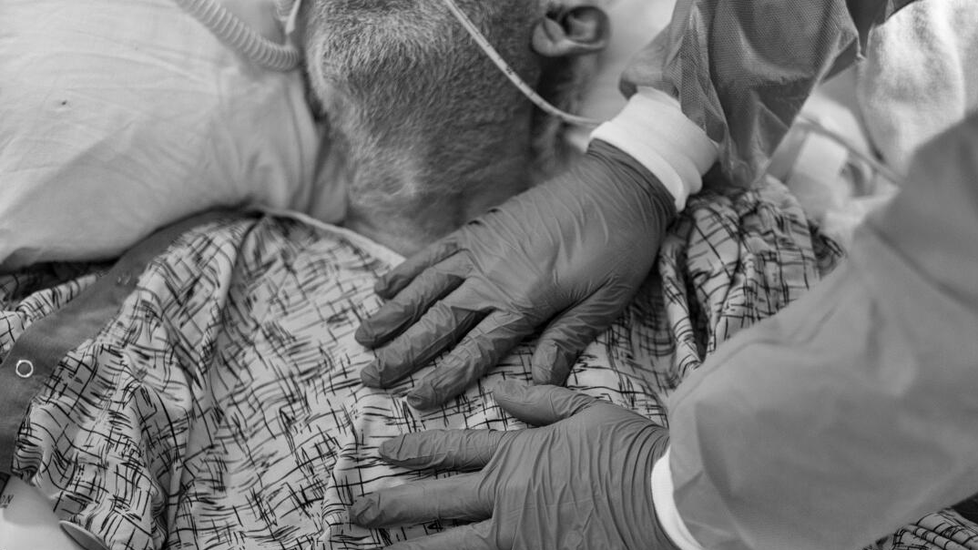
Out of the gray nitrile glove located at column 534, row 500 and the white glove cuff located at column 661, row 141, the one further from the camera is the white glove cuff.
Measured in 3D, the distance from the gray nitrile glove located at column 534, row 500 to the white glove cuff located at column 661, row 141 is 27.9 centimeters.
